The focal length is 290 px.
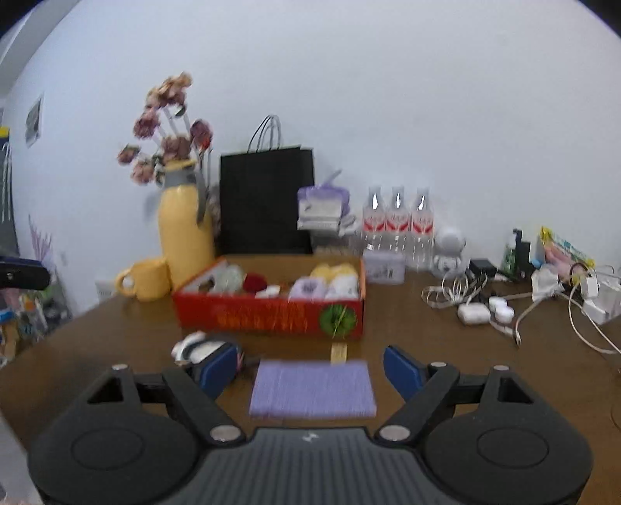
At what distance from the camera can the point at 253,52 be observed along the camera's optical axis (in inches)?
26.14

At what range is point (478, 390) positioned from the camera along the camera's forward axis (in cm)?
8.0

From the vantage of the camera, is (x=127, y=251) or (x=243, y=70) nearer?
(x=243, y=70)

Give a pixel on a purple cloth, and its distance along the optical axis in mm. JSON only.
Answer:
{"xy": [313, 389], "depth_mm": 328}

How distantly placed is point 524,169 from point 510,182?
0.213 ft

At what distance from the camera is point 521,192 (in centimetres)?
60.4

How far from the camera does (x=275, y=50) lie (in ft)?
2.125

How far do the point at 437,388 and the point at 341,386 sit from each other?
27.6 cm

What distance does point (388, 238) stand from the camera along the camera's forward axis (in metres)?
0.721

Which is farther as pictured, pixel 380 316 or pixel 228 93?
pixel 228 93

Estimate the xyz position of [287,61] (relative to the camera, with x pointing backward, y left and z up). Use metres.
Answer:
(-0.655, 0.071, 0.628)

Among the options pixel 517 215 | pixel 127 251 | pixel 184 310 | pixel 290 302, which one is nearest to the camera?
pixel 290 302

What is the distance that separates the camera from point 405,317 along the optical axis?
1.639ft

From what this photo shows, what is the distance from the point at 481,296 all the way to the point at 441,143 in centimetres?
40.2

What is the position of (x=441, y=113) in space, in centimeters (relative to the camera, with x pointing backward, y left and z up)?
(-60.4, -33.5, 43.1)

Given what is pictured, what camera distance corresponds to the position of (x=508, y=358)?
1.155ft

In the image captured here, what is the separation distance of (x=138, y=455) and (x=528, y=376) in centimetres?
44.4

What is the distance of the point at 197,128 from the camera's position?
0.615 m

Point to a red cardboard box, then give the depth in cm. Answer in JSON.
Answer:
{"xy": [272, 315], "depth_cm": 44.2}
